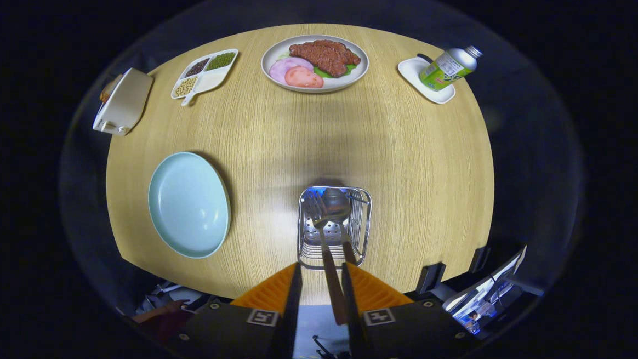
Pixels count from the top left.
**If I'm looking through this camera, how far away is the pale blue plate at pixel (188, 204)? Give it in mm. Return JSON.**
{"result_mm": 264}

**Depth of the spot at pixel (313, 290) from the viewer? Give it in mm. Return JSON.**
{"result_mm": 269}

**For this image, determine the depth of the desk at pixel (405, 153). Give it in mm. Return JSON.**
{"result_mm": 285}

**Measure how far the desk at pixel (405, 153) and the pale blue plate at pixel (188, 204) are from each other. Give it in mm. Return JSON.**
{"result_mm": 402}

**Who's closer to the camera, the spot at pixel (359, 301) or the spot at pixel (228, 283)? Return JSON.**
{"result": "spot at pixel (359, 301)"}

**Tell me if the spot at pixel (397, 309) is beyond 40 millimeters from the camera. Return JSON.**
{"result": true}

